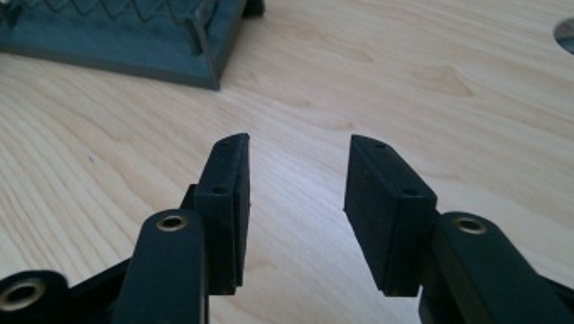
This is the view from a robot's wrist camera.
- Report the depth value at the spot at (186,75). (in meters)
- 0.252 m
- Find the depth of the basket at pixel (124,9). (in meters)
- 0.278 m
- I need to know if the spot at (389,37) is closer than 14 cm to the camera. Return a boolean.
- false
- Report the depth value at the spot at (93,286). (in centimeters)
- 6.4 cm
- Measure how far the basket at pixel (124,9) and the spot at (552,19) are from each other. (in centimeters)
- 31.8 cm
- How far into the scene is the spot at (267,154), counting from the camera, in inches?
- 8.7 in
